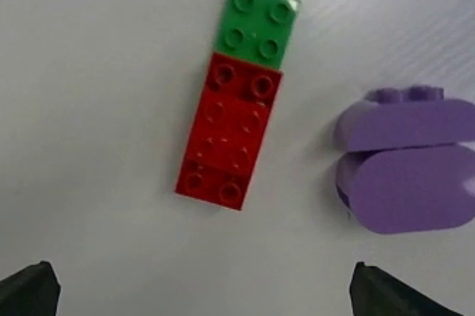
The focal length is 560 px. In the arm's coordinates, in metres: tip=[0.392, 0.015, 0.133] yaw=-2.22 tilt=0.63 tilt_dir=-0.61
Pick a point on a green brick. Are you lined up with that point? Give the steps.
Green brick: pixel (258, 17)
Spot straight below the gripper: (218, 197)
Gap right in the picture ≈ 0.018 m
Gap up in the picture ≈ 0.078 m
Picture right, in the arm's axes = (cos(yaw), sin(yaw)) = (cos(-2.22), sin(-2.22)) = (-0.605, -0.797)
Picture up, in the arm's axes = (-sin(yaw), cos(yaw)) = (0.797, -0.605)
Move = gap right * picture right + gap up * picture up = 0.018 * (-0.605, -0.797) + 0.078 * (0.797, -0.605) = (0.051, -0.062) m
New position = tip + move = (0.392, 0.015) + (0.051, -0.062) = (0.443, -0.047) m
Distance to move = sqrt(0.051^2 + (-0.062)^2) = 0.080 m
Lined up (within 0.02 m)? 0.080 >= 0.02, so no
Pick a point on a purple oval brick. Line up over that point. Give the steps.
Purple oval brick: pixel (423, 188)
Spot straight below the gripper: (218, 197)
Gap right in the picture ≈ 0.090 m
Gap up in the picture ≈ 0.004 m
Picture right, in the arm's axes = (cos(yaw), sin(yaw)) = (cos(-2.22), sin(-2.22)) = (-0.605, -0.797)
Picture up, in the arm's axes = (-sin(yaw), cos(yaw)) = (0.797, -0.605)
Move = gap right * picture right + gap up * picture up = 0.090 * (-0.605, -0.797) + 0.004 * (0.797, -0.605) = (-0.051, -0.074) m
New position = tip + move = (0.392, 0.015) + (-0.051, -0.074) = (0.341, -0.059) m
Distance to move = sqrt((-0.051)^2 + (-0.074)^2) = 0.090 m
Lined up before the move (within 0.02 m)? 0.090 >= 0.02, so no
